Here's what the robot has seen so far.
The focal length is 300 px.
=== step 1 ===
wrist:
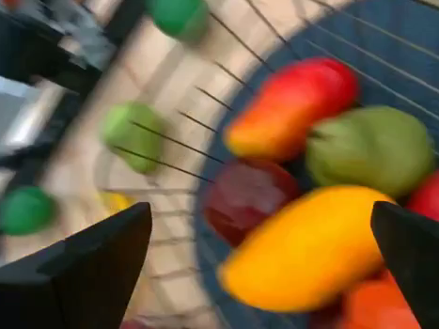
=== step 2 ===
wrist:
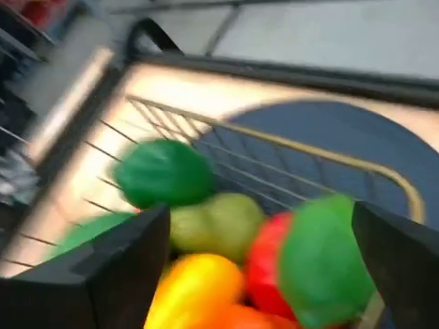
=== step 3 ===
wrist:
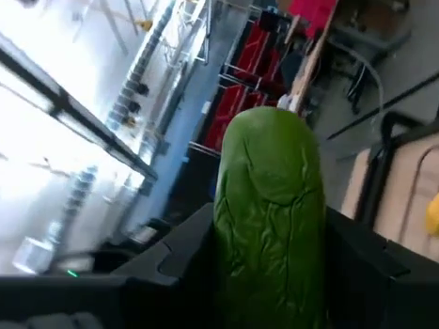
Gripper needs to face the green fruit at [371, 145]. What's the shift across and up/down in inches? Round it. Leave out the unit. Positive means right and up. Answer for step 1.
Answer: [+3, +0]
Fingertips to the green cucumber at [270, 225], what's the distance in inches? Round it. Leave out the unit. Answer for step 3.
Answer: 1
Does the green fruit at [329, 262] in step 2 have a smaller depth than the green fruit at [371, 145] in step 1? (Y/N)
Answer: Y
